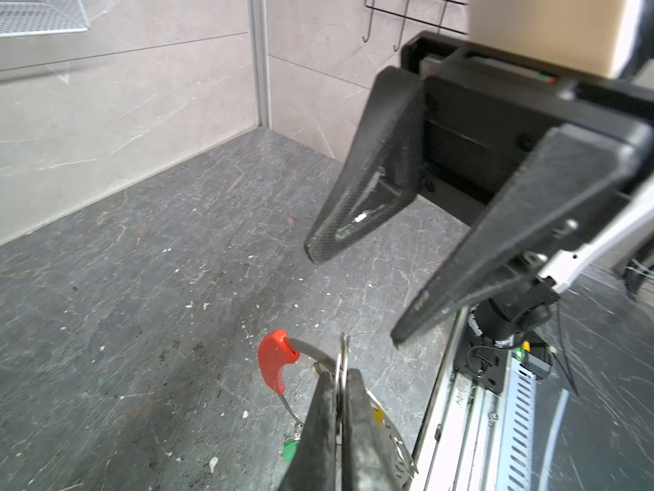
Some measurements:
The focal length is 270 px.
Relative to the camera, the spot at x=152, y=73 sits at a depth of 59 centimetres.
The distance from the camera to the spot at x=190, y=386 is 38 centimetres.
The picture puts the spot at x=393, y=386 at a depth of 39 centimetres.
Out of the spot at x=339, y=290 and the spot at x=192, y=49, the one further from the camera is the spot at x=192, y=49.
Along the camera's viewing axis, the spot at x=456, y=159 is 12 centimetres out.
